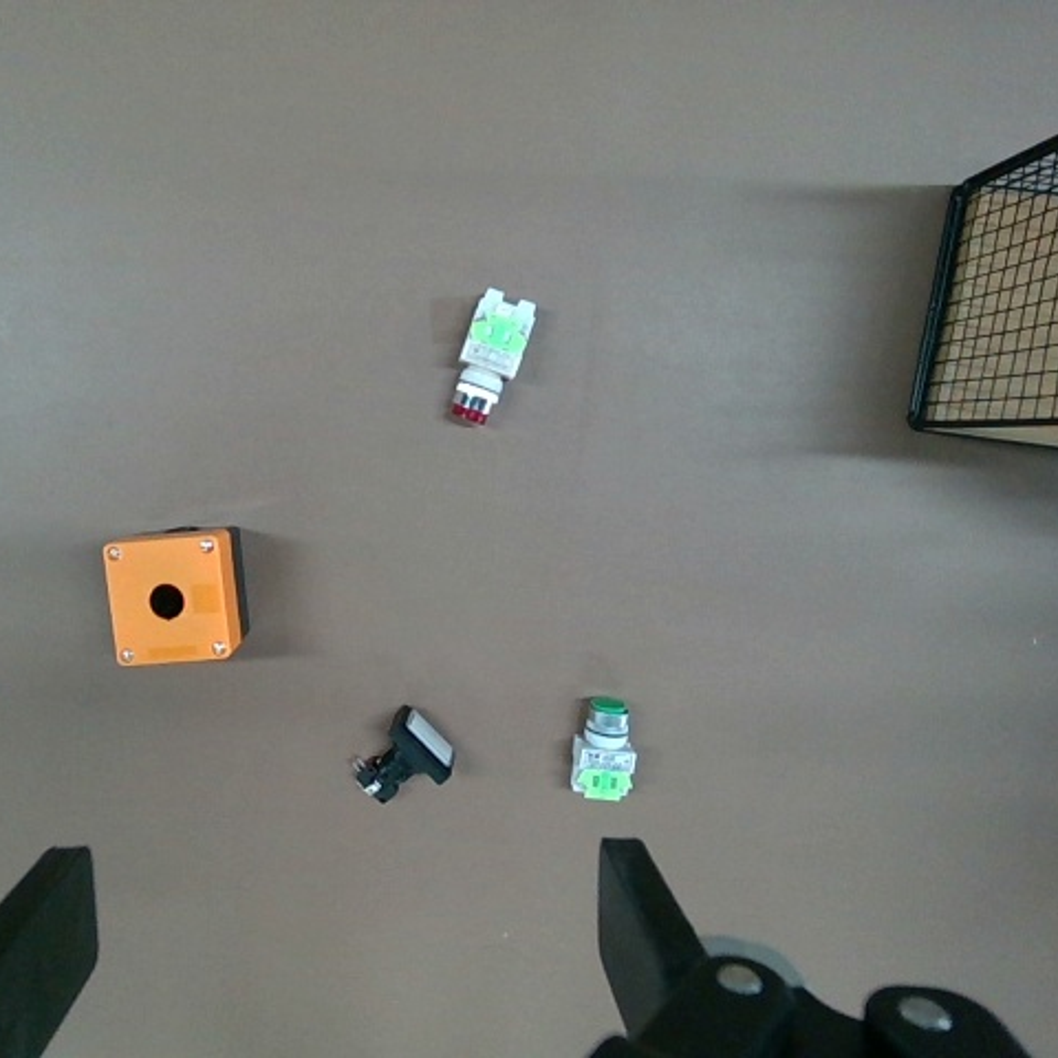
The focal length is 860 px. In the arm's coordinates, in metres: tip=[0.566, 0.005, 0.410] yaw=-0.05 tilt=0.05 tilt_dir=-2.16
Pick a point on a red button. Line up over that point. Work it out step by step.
Red button: pixel (488, 353)
Going straight down, the gripper lands at: (407, 549)
Error right in the picture ≈ 0.053 m
Error up in the picture ≈ 0.127 m
Picture right, in the arm's axes = (cos(yaw), sin(yaw)) = (cos(-0.05), sin(-0.05)) = (0.999, -0.050)
Picture up, in the arm's axes = (-sin(yaw), cos(yaw)) = (0.050, 0.999)
Move = error right × picture right + error up × picture up = 0.053 × (0.999, -0.050) + 0.127 × (0.050, 0.999) = (0.059, 0.124) m
Target = tip + move = (0.566, 0.005) + (0.059, 0.124) = (0.625, 0.129) m
Distance to move = √(0.059² + 0.124²) = 0.137 m
Lined up before moving (within 0.02 m)? 0.137 ≥ 0.02, so no
